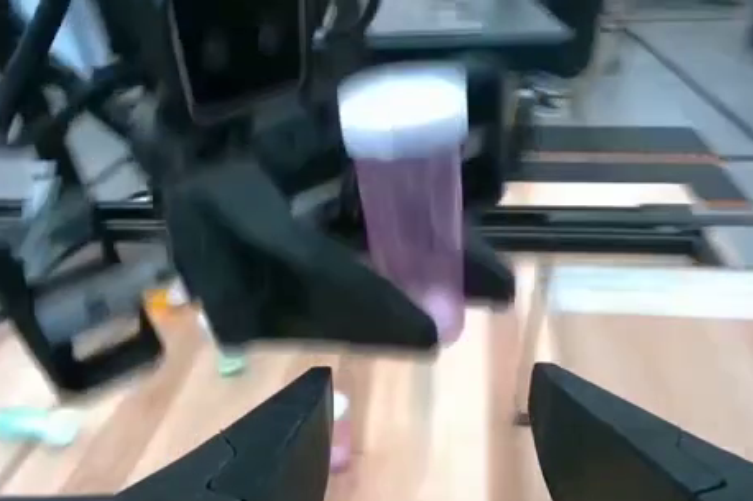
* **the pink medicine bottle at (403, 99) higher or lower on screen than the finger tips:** higher
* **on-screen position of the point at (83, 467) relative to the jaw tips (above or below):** below
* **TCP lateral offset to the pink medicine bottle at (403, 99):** left 7 mm
